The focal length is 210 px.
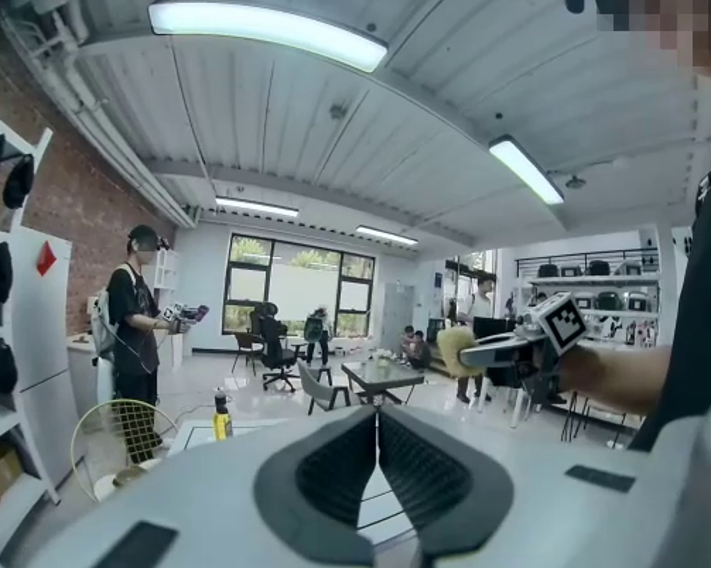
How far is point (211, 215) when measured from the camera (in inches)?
157.18

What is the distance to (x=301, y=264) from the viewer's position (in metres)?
5.025

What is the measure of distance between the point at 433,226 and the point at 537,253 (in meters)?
4.948

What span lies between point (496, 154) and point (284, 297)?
4.609 metres

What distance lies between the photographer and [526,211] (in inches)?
103.93

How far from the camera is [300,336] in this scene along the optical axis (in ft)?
15.793

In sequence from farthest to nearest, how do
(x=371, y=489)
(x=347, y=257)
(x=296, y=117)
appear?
(x=347, y=257), (x=296, y=117), (x=371, y=489)

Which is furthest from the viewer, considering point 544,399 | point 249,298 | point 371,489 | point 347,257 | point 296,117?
point 347,257

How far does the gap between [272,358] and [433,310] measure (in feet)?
14.032

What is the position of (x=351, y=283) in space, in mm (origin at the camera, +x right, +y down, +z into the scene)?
(-108, -20, 5384)

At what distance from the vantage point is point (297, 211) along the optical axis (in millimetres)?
3086

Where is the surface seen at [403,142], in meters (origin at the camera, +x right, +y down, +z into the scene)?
(0.456, -1.446, 1.932)

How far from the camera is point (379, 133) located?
6.121ft

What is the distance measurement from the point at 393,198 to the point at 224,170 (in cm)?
241.5

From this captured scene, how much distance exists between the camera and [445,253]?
474.6 centimetres

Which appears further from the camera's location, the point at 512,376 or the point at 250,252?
the point at 250,252

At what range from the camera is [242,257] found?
14.914ft

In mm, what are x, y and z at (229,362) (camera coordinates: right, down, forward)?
(-2350, 1401, 3521)

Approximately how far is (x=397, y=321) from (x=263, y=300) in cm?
322.0

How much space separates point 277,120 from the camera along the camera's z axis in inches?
69.39

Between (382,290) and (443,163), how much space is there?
3412mm

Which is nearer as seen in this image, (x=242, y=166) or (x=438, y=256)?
(x=242, y=166)

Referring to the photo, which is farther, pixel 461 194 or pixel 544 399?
pixel 461 194
